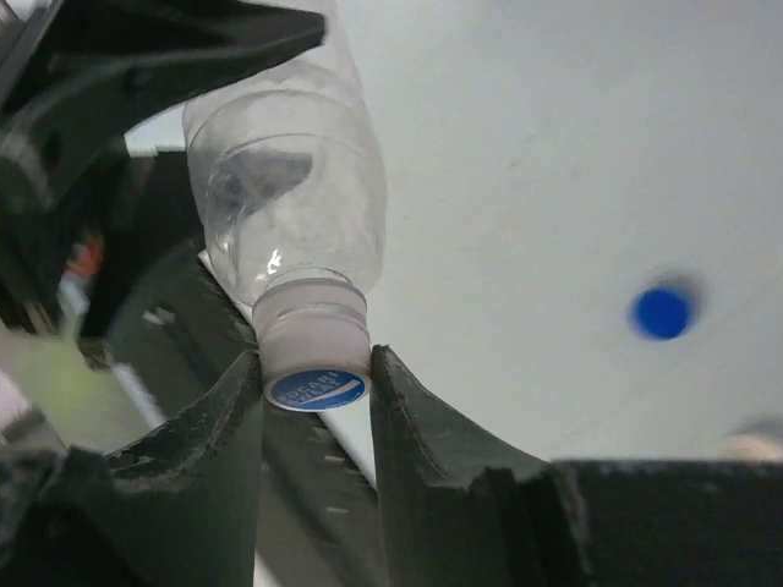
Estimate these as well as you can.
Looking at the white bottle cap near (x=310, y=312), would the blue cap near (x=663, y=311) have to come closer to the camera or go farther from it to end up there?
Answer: Closer
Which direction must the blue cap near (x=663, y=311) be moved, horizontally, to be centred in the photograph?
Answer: Left
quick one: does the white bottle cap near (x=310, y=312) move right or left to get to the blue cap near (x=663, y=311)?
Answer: Right
